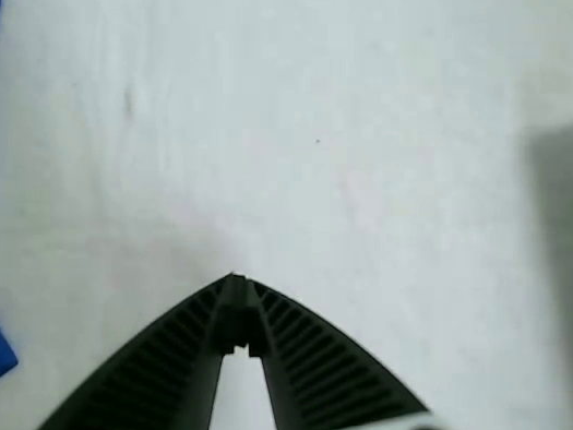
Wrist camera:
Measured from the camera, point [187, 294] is 15.0 cm away.
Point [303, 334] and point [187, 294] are 5.9 cm apart.
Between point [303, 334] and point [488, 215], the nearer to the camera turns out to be point [303, 334].
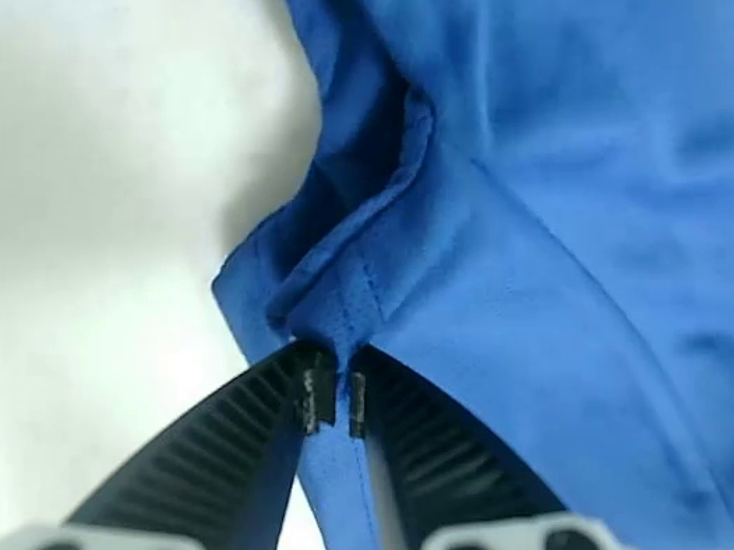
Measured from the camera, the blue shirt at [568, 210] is 14.1 cm away.
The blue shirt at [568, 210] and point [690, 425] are 7.1 cm apart.
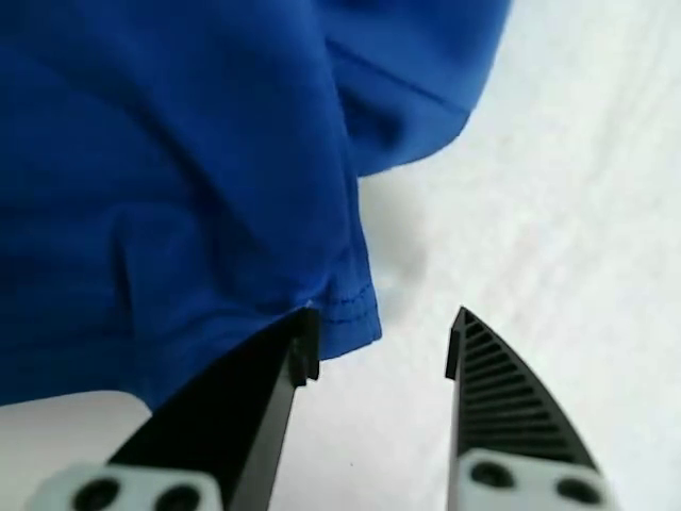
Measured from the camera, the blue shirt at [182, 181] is 11.3 cm away.
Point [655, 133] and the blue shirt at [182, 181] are 11.5 cm apart.
